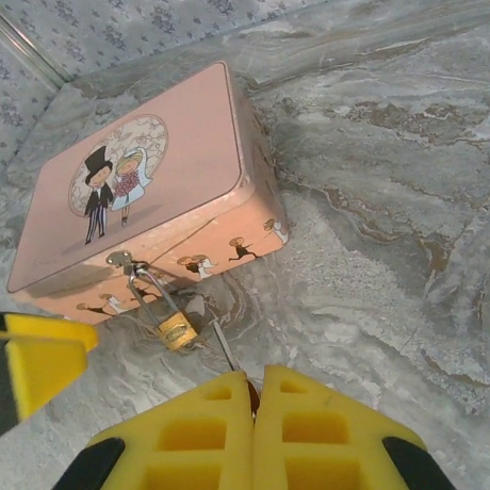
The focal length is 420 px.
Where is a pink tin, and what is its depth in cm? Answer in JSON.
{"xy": [169, 185], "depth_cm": 33.0}
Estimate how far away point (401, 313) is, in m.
0.28
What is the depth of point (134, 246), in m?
0.32
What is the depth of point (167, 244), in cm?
32.6
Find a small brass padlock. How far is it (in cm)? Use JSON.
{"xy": [175, 329], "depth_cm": 33.9}
